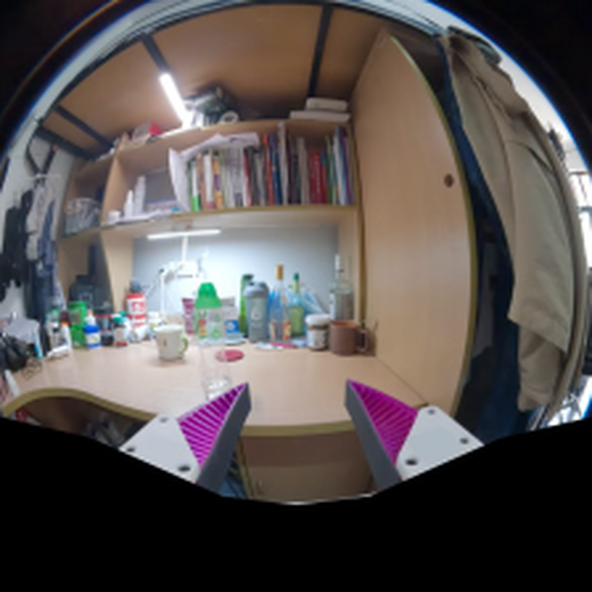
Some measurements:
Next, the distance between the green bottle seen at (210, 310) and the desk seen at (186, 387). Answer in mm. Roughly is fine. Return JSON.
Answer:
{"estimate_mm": 209}
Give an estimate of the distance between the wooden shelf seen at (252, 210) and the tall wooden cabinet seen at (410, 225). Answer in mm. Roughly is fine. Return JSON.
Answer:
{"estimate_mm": 473}
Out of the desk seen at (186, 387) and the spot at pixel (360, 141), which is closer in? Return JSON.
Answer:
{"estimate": "desk seen at (186, 387)"}
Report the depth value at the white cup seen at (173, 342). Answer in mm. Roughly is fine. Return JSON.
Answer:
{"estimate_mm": 599}
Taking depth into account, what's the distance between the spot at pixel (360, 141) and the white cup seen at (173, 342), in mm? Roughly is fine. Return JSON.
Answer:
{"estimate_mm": 881}
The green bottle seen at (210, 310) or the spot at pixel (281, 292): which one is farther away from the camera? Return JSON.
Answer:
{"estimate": "spot at pixel (281, 292)"}
